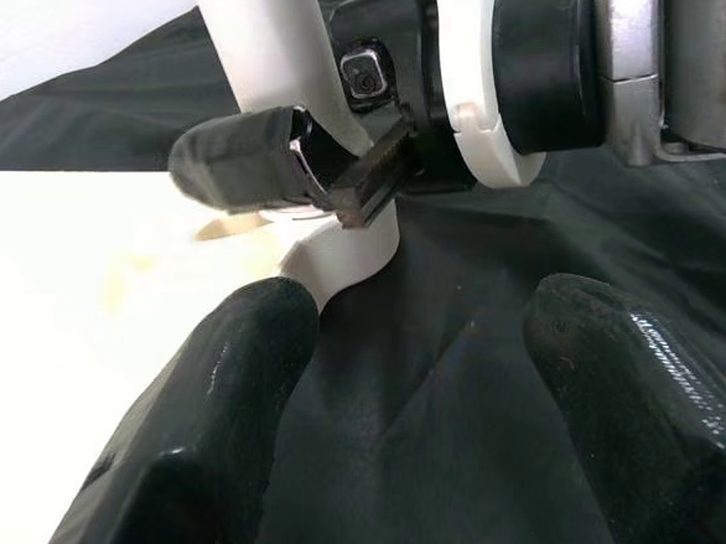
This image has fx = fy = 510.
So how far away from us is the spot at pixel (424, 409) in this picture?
I'd estimate 16.6 centimeters.
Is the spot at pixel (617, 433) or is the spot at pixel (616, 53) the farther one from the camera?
Farther: the spot at pixel (616, 53)
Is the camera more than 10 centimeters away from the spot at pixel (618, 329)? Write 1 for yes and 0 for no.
0
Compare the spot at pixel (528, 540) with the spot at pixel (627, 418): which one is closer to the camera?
Should be the spot at pixel (627, 418).
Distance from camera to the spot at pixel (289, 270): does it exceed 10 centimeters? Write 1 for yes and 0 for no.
1
